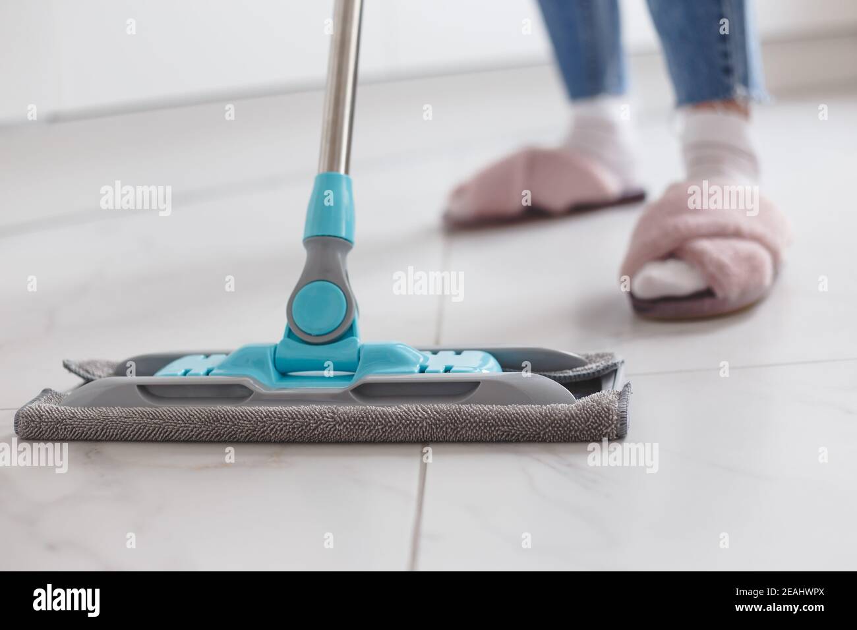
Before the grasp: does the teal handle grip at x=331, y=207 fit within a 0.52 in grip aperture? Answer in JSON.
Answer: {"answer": false}
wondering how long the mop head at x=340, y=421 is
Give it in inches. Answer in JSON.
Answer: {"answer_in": 15.6}
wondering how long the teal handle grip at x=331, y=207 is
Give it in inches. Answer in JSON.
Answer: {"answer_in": 1.7}
